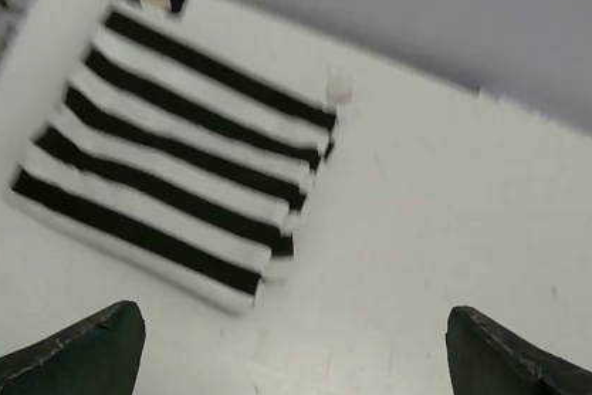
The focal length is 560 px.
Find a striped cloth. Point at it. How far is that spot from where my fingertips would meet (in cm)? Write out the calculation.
Where the fingertips would meet: at (291, 318), depth ≈ 14.9 cm
Striped cloth: at (175, 161), depth ≈ 43.4 cm
Ahead = object depth − fingertip depth = 43.4 − 14.9 = 28.5 cm
Right of the fingertips ≈ -10.1 cm
Down from the fingertips ≈ -9.0 cm
Total distance = √(ahead² + right² + down²) = √(28.5² + (-10.1)² + (-9.0)²) = 31.5 cm
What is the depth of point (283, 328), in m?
0.44
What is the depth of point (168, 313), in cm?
42.4
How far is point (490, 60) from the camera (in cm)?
50.9
